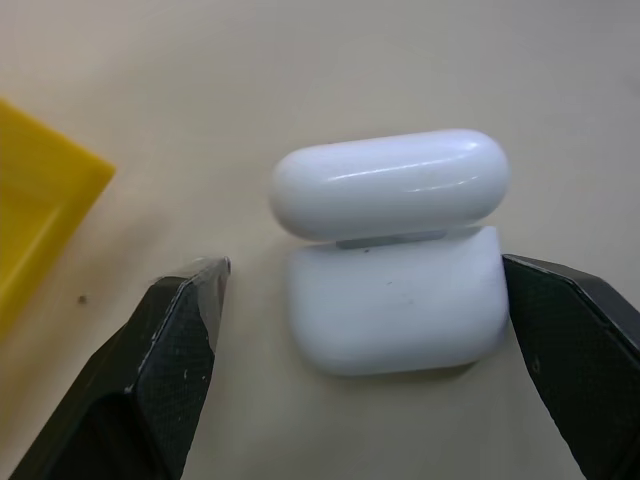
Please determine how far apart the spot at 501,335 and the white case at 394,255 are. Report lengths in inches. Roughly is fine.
1

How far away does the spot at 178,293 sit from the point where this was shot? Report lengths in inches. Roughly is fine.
3

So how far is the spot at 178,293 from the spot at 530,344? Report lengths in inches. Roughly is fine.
3

